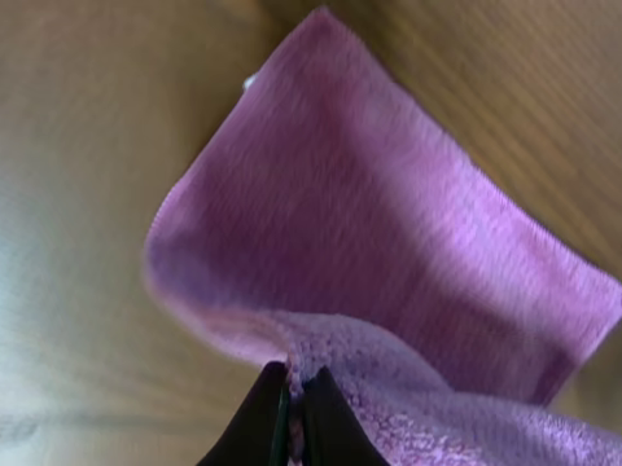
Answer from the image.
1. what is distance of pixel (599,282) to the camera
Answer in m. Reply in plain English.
The estimated depth of pixel (599,282) from the camera is 0.338 m.
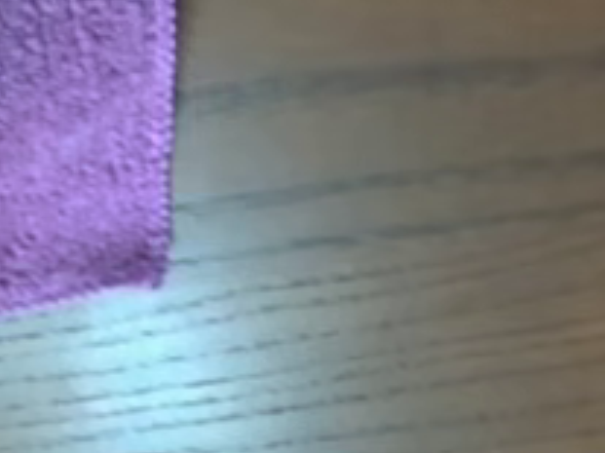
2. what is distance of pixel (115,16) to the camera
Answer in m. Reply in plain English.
The estimated depth of pixel (115,16) from the camera is 0.162 m.
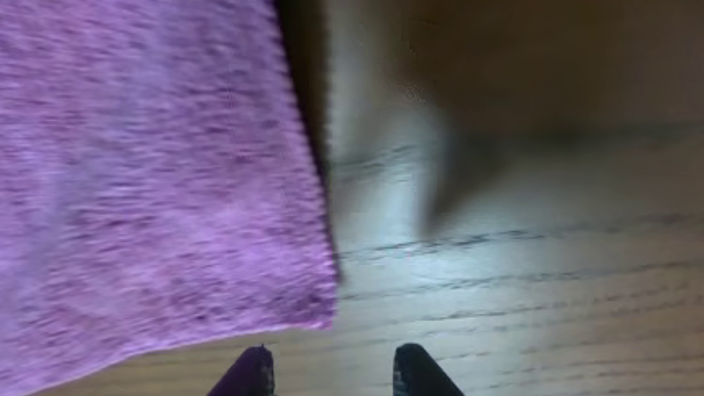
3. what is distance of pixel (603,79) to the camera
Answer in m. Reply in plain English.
The estimated depth of pixel (603,79) from the camera is 0.089 m.
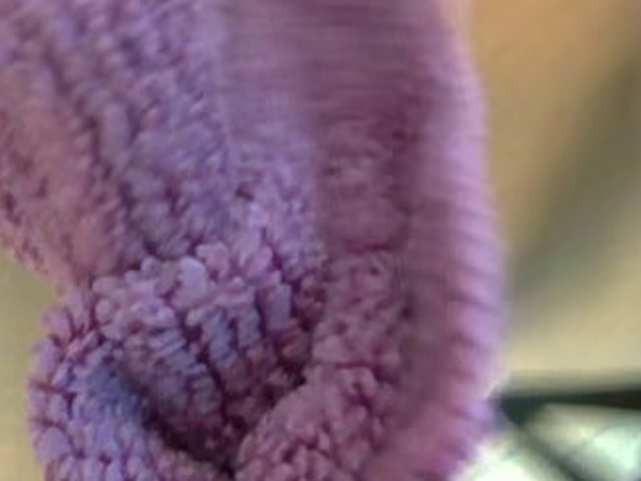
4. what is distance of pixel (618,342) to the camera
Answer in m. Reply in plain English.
The estimated depth of pixel (618,342) from the camera is 0.445 m.
